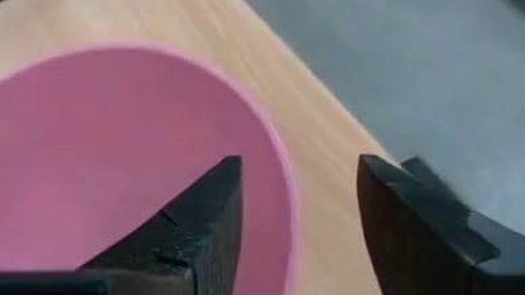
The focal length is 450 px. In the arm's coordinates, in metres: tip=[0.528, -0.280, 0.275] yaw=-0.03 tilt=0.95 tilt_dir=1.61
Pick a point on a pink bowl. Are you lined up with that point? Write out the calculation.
Pink bowl: pixel (75, 147)
Going straight down, the gripper lands at: (316, 280)
Offset right in the image ≈ -0.113 m
Offset up in the image ≈ 0.058 m
Image right, in the arm's axes = (cos(yaw), sin(yaw)) = (cos(-0.03), sin(-0.03)) = (1.000, -0.030)
Image up, in the arm's axes = (-sin(yaw), cos(yaw)) = (0.030, 1.000)
Move = offset right × image right + offset up × image up = -0.113 × (1.000, -0.030) + 0.058 × (0.030, 1.000) = (-0.111, 0.061) m
Goal = tip + move = (0.528, -0.280) + (-0.111, 0.061) = (0.417, -0.219) m
Length of the move = √((-0.111)² + 0.061²) = 0.127 m
Lined up (within 0.02 m)? 0.127 ≥ 0.02, so no
